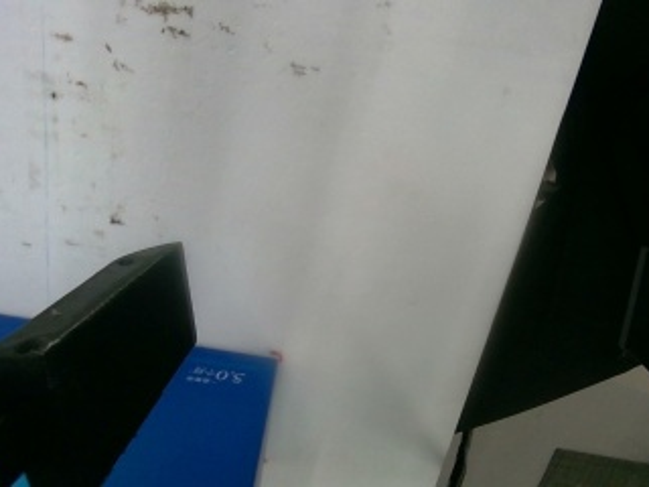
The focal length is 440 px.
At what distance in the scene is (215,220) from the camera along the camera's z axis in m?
0.281

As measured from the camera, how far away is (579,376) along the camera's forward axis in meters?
0.434

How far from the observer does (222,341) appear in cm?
30.9

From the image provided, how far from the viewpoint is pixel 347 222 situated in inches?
11.06

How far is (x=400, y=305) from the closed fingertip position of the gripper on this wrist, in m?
0.194

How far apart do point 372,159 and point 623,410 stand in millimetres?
1243

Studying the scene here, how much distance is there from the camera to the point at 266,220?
28.1cm

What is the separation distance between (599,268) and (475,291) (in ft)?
0.651

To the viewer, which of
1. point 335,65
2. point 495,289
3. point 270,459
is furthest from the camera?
point 270,459

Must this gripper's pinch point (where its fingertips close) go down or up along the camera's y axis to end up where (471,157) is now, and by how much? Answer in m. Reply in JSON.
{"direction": "up", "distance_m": 0.061}

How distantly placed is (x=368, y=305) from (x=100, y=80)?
0.684 feet

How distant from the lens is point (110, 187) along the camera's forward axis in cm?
27.5

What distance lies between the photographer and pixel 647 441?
1143 mm

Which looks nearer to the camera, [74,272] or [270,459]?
[74,272]

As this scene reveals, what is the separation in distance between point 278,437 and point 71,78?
10.71 inches

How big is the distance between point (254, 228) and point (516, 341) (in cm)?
29.5

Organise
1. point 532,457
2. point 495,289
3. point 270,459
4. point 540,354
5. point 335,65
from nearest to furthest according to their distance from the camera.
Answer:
1. point 335,65
2. point 495,289
3. point 270,459
4. point 540,354
5. point 532,457

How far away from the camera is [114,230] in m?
0.284

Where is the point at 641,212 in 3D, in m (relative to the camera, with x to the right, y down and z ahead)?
(0.301, -0.030, 0.391)

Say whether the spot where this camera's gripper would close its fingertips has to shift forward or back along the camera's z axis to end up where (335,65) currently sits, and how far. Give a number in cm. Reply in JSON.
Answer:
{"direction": "forward", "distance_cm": 13.9}

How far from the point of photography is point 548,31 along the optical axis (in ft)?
0.800

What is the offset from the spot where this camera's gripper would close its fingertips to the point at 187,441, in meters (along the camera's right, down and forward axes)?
(-0.089, 0.093, 0.118)

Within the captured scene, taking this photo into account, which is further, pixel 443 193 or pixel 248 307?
pixel 248 307

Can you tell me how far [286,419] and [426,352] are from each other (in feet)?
0.378

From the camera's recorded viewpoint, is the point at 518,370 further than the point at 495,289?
Yes

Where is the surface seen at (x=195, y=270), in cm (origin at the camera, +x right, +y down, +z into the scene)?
(-8.2, 1.8, 29.2)

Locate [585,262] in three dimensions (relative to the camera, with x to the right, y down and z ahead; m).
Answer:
(0.256, 0.019, 0.410)
